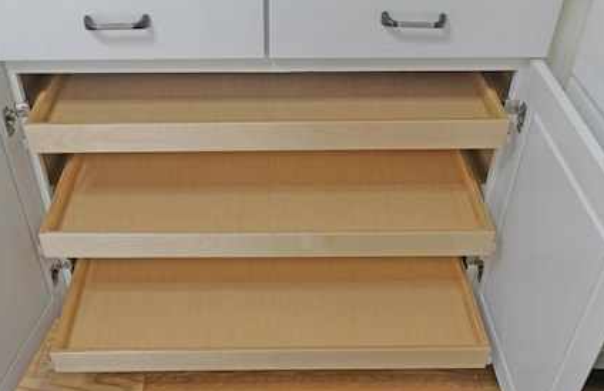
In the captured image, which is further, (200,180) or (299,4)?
(200,180)

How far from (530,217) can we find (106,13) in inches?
30.5

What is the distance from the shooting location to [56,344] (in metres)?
1.26

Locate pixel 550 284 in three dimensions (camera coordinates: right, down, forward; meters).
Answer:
(0.39, 0.14, 1.08)

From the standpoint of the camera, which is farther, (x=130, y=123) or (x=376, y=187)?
(x=376, y=187)

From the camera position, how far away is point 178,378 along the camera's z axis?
1.46 meters

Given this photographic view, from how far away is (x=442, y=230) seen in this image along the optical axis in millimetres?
1250

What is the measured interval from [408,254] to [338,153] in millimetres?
321

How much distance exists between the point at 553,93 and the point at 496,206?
1.00ft

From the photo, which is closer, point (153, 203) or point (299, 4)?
point (299, 4)

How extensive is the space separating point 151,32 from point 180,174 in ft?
1.25

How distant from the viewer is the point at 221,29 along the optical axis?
3.60ft

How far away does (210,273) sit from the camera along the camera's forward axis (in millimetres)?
1458

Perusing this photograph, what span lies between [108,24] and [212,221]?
1.35 ft

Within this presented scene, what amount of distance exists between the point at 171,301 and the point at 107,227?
9.5 inches

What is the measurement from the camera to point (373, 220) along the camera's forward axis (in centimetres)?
129

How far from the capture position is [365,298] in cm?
142

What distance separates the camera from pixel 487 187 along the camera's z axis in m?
1.36

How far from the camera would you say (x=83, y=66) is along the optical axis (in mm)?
1139

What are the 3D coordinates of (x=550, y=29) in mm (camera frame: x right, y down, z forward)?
(400, -267, 1133)

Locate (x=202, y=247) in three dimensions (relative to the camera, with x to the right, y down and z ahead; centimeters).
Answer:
(-18, 10, 123)
